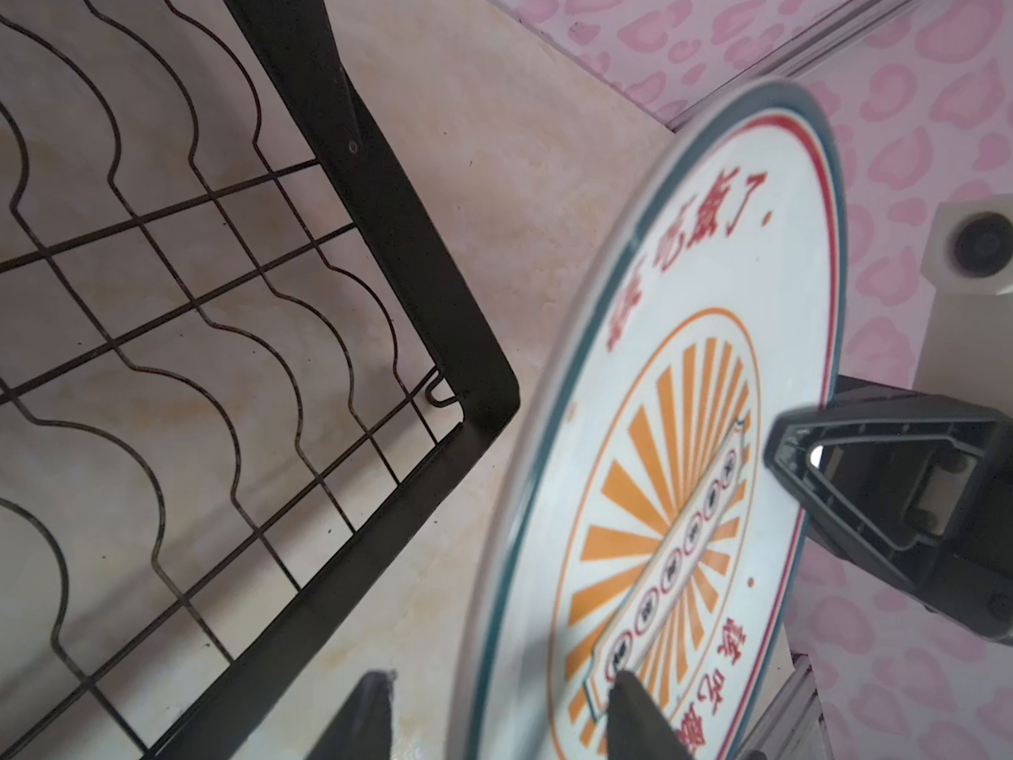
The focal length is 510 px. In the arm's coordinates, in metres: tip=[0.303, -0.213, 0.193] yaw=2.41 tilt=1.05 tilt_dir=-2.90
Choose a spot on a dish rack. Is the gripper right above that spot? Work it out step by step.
Dish rack: at (30, 248)
Spot straight below the gripper: (211, 643)
Gap right in the image: about -0.088 m
Gap up in the image: about 0.134 m
Image right, in the arm's axes = (cos(yaw), sin(yaw)) = (cos(2.41), sin(2.41)) = (-0.744, 0.668)
Image up, in the arm's axes = (-sin(yaw), cos(yaw)) = (-0.668, -0.744)
Move = gap right * image right + gap up * image up = -0.088 * (-0.744, 0.668) + 0.134 * (-0.668, -0.744) = (-0.024, -0.158) m
New position = tip + move = (0.303, -0.213) + (-0.024, -0.158) = (0.279, -0.371) m
Length of the move = sqrt((-0.024)^2 + (-0.158)^2) = 0.160 m
Lined up (within 0.02 m)? 0.160 >= 0.02, so no
